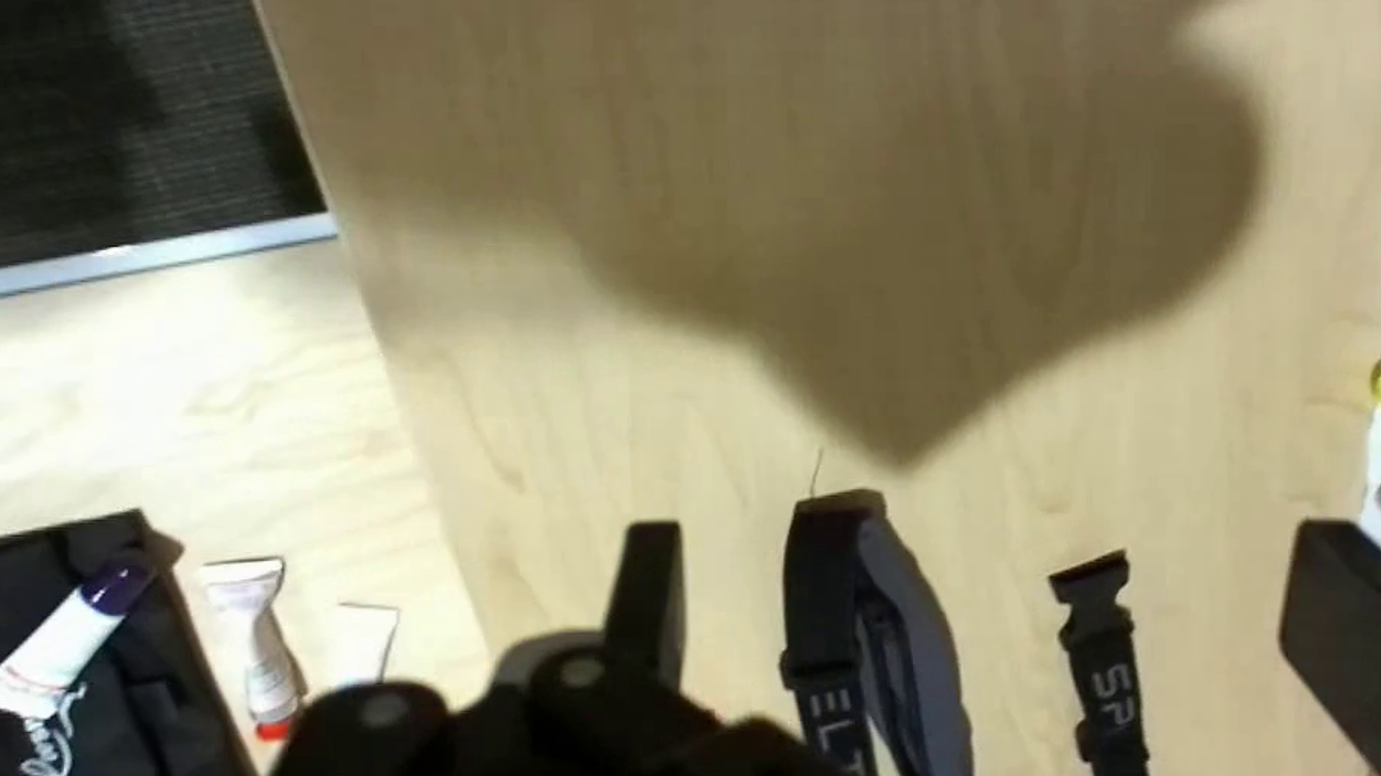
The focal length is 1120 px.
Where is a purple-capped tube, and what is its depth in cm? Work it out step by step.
Pixel: (63, 645)
Opposite edges: (4, 713), (155, 569)
Size in the image = sqrt((155 - 4)^2 + (713 - 569)^2) = 209 px
Actual size ≈ 8.2 cm
Distance from the camera = focal length * actual size / size in the image = 1120 * 8.2 / 209 = 43.9 cm
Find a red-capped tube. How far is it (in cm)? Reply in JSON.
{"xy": [256, 645], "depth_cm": 44.5}
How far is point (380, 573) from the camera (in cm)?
46.0
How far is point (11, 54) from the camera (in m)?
0.931
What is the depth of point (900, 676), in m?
0.441
